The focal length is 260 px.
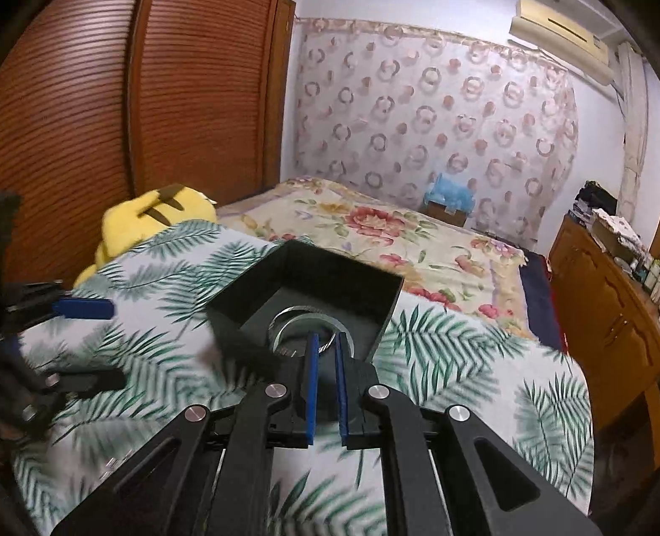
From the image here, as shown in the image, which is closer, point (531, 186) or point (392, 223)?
point (392, 223)

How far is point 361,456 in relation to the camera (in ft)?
0.485

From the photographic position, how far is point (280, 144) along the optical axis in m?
2.074

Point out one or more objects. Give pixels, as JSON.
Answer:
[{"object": "black box", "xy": [248, 325]}]

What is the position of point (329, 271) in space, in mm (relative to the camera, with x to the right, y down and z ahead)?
(-1, 4, 262)

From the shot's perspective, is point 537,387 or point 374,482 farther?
point 537,387

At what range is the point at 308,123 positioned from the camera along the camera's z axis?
197.4cm

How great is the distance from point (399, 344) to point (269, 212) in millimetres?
910

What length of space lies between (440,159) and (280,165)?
1.351 metres

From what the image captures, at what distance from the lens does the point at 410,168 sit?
1.840 metres

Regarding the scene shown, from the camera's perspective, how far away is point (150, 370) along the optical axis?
17.9 cm

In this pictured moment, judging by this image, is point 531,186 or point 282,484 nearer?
point 282,484

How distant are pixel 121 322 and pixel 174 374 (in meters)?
0.105

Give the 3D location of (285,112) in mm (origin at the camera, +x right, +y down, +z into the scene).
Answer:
(-381, -1346, 1928)

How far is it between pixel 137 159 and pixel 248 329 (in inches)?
32.35

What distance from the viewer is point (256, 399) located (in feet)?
0.230

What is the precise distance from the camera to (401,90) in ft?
5.091

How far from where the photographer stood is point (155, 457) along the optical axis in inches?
1.70
